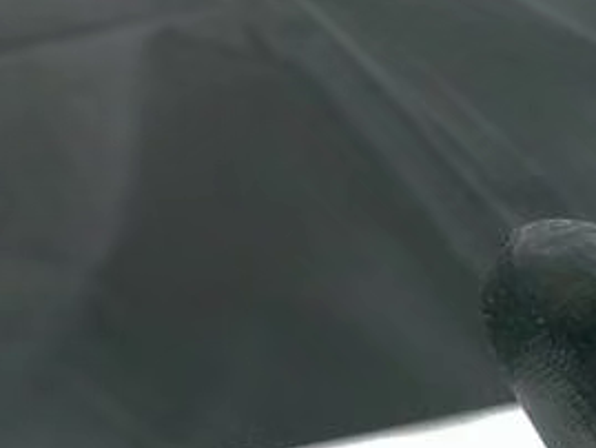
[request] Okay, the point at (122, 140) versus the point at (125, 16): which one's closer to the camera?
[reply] point at (122, 140)
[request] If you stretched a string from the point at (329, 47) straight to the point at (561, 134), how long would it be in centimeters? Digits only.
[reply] 8.2
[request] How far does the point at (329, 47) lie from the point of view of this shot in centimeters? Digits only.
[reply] 31.7
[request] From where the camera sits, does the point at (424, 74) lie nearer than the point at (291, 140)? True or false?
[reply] false
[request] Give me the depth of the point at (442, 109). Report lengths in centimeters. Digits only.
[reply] 28.7
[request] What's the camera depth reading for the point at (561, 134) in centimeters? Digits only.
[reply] 28.7
